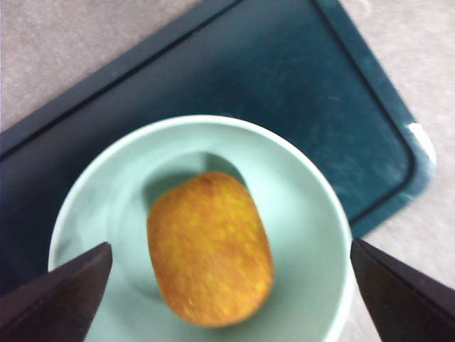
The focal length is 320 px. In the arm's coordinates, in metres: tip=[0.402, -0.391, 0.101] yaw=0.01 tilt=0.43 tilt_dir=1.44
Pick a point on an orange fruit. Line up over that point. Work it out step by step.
Orange fruit: at (210, 256)
Where the gripper would land: (232, 240)
Offset right in the picture ≈ -0.009 m
Offset up in the picture ≈ -0.006 m
Picture right, in the arm's axes = (cos(yaw), sin(yaw)) = (cos(0.01), sin(0.01)) = (1.000, 0.010)
Picture up, in the arm's axes = (-sin(yaw), cos(yaw)) = (-0.010, 1.000)
Move = offset right × picture right + offset up × picture up = -0.009 × (1.000, 0.010) + (-0.006) × (-0.010, 1.000) = (-0.009, -0.006) m
Goal = tip + move = (0.402, -0.391) + (-0.009, -0.006) = (0.393, -0.397) m
Length of the move = √((-0.009)² + (-0.006)²) = 0.011 m
Already lined up (within 0.02 m)? 0.011 < 0.02, so yes
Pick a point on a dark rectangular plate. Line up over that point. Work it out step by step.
Dark rectangular plate: at (288, 67)
Where the gripper would land: (232, 240)
Offset right in the picture ≈ 0.037 m
Offset up in the picture ≈ 0.096 m
Picture right, in the arm's axes = (cos(yaw), sin(yaw)) = (cos(0.01), sin(0.01)) = (1.000, 0.010)
Picture up, in the arm's axes = (-sin(yaw), cos(yaw)) = (-0.010, 1.000)
Move = offset right × picture right + offset up × picture up = 0.037 × (1.000, 0.010) + 0.096 × (-0.010, 1.000) = (0.036, 0.096) m
Goal = tip + move = (0.402, -0.391) + (0.036, 0.096) = (0.438, -0.295) m
Length of the move = √(0.036² + 0.096²) = 0.103 m
Already lined up (within 0.02 m)? 0.103 ≥ 0.02, so no
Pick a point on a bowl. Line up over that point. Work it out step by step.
Bowl: at (106, 204)
Where the gripper would land: (232, 240)
Offset right in the picture ≈ -0.063 m
Offset up in the picture ≈ 0.016 m
Picture right, in the arm's axes = (cos(yaw), sin(yaw)) = (cos(0.01), sin(0.01)) = (1.000, 0.010)
Picture up, in the arm's axes = (-sin(yaw), cos(yaw)) = (-0.010, 1.000)
Move = offset right × picture right + offset up × picture up = -0.063 × (1.000, 0.010) + 0.016 × (-0.010, 1.000) = (-0.063, 0.015) m
Goal = tip + move = (0.402, -0.391) + (-0.063, 0.015) = (0.339, -0.376) m
Length of the move = √((-0.063)² + 0.015²) = 0.065 m
Already lined up (within 0.02 m)? 0.065 ≥ 0.02, so no
